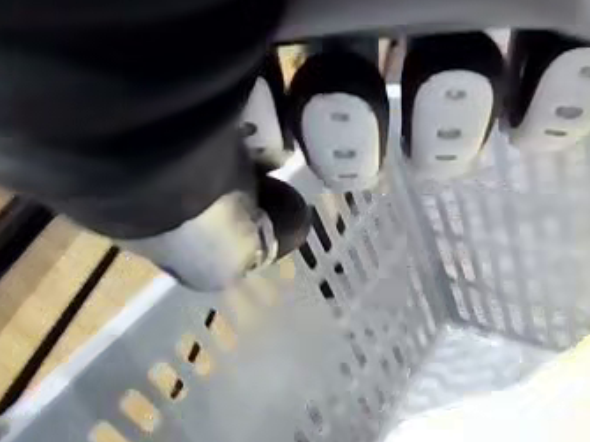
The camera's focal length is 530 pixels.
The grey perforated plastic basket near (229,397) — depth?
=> It's 244 millimetres away.
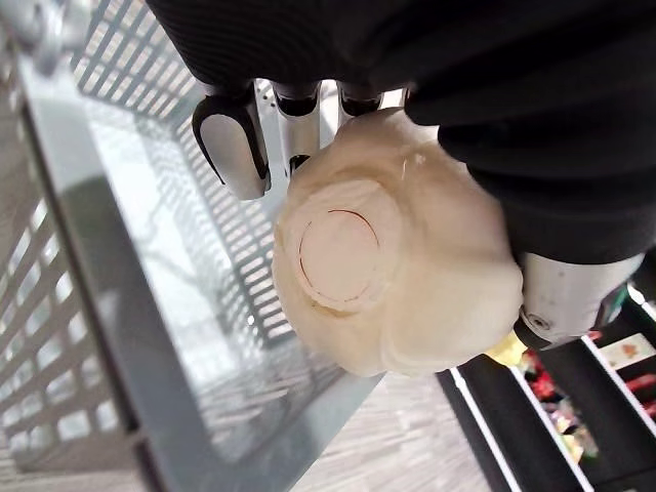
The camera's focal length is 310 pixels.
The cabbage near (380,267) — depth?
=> It's 85 millimetres away.
